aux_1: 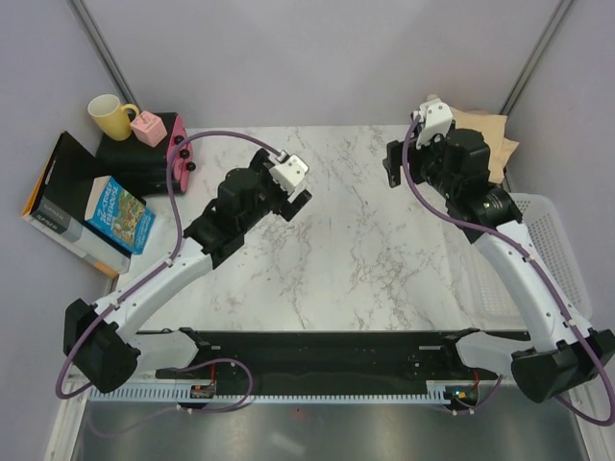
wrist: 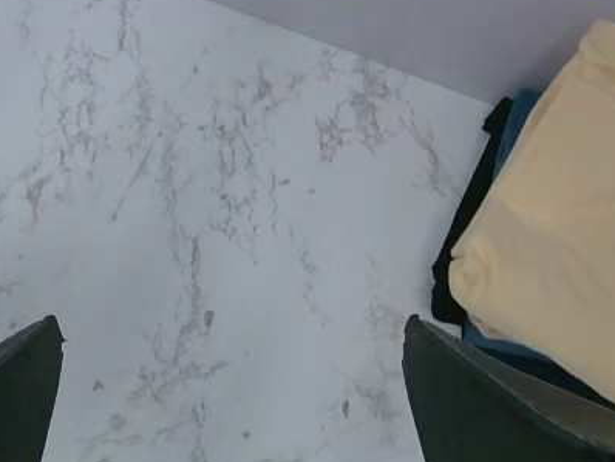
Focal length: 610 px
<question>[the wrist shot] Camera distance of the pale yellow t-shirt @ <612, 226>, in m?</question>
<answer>0.498 meters</answer>
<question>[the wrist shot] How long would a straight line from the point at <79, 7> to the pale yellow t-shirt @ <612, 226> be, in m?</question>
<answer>0.528 meters</answer>
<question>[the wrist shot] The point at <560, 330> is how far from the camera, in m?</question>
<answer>0.454 meters</answer>
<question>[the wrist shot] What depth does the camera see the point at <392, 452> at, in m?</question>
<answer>0.464 meters</answer>
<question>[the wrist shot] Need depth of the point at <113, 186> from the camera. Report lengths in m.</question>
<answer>0.518 meters</answer>
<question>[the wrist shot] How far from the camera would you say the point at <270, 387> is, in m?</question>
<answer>0.468 meters</answer>
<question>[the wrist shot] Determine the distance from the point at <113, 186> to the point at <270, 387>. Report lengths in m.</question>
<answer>0.220 meters</answer>
